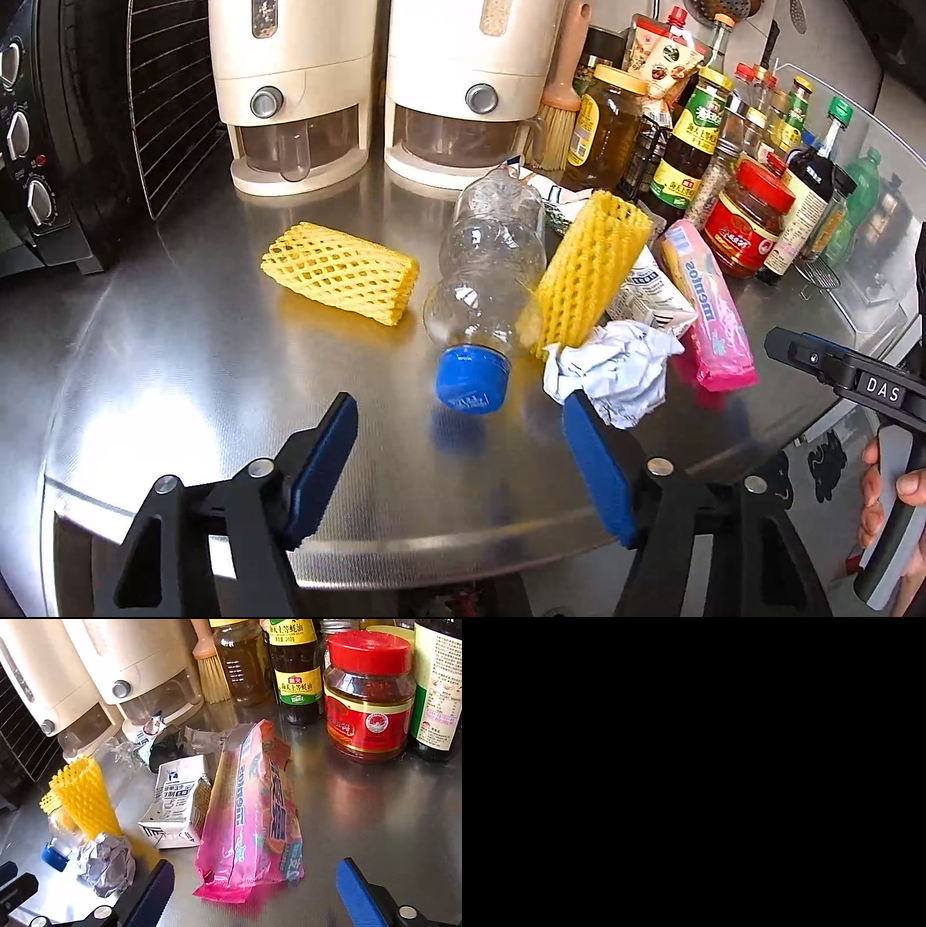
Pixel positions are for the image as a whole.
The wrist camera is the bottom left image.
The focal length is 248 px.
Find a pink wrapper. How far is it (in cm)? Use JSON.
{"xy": [249, 815], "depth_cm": 17.9}
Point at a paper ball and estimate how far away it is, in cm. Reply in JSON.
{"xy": [105, 864], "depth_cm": 15.8}
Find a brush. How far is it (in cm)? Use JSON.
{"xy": [205, 646], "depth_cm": 30.4}
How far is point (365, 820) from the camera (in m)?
0.183
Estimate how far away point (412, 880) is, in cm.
14.2
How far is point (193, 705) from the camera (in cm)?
35.5
